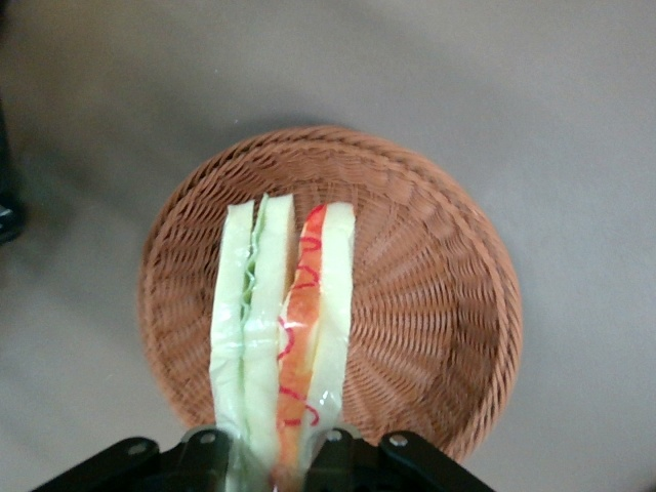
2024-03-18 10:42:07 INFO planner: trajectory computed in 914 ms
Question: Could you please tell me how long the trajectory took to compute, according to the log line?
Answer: The trajectory took 914 ms to compute.

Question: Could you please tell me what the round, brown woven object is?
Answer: It is a wicker basket.

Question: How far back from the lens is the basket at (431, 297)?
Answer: I'd estimate 31.6 cm.

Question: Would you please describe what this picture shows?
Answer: Black gripper jaws are at a clear-wrapped item with pale green, white and orange-red layers that looks like a sandwich, above a round brown wicker basket on a plain grey surface.

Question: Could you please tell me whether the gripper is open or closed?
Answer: The gripper appears to be partly open, with its jaws on either side of the wrapped item.

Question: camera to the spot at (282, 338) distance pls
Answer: Roughly 12.3 cm from the viewpoint.

